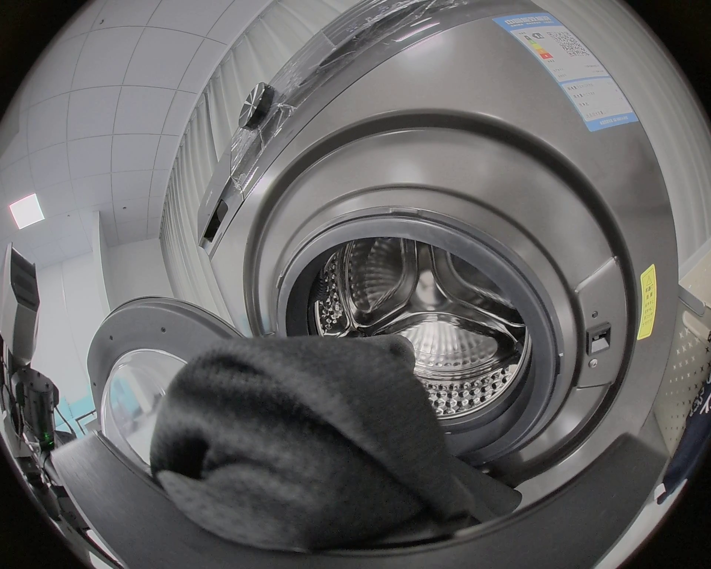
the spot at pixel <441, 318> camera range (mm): 426
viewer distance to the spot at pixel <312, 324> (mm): 311
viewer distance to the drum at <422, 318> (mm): 454
